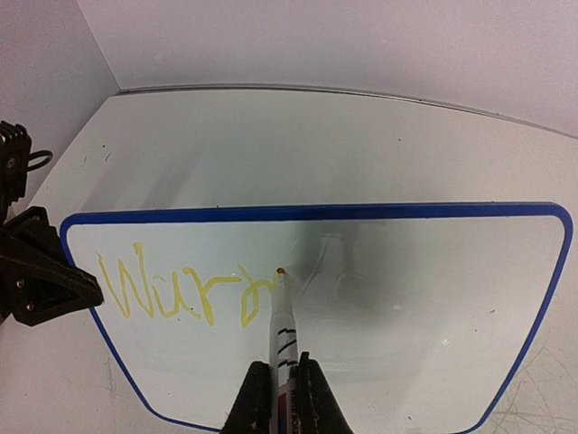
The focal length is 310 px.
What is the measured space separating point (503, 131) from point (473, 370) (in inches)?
16.46

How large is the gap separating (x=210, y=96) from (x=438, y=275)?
52.8 cm

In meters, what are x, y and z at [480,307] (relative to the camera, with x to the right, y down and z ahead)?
(0.107, 0.049, 0.141)

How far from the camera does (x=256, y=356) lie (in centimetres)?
17.8

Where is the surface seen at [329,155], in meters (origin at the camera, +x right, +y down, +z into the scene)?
(0.063, -0.085, 0.421)

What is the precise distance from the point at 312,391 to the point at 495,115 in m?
0.581

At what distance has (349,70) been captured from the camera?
49.4cm

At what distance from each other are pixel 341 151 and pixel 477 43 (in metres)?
0.290

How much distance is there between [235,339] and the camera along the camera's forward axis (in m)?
0.175

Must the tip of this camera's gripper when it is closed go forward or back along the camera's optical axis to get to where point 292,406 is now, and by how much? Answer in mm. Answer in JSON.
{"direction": "back", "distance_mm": 26}

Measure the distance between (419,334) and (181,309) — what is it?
0.452ft

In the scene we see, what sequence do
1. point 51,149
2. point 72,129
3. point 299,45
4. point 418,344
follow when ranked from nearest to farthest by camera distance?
point 418,344 → point 299,45 → point 51,149 → point 72,129

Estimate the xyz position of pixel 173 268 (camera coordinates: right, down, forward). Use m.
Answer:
(-0.059, 0.028, 0.160)

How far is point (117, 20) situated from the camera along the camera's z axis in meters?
0.495

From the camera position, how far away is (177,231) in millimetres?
149

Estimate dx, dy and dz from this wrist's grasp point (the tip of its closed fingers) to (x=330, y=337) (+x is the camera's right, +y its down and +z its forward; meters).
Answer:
(0.024, 0.016, 0.069)

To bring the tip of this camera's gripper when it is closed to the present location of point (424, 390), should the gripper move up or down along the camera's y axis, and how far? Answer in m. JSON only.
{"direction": "down", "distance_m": 0.064}

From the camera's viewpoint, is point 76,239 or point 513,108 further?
point 513,108

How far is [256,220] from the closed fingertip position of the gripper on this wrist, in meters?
0.070

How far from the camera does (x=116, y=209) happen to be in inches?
16.68

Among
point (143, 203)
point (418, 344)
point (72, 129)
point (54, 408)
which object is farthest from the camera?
point (72, 129)

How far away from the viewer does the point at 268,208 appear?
0.455ft

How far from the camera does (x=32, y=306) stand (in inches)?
6.62

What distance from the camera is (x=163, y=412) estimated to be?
232 mm

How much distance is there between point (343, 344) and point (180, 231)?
0.353 feet

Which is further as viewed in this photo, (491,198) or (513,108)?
(513,108)

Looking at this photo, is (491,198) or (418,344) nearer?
(418,344)
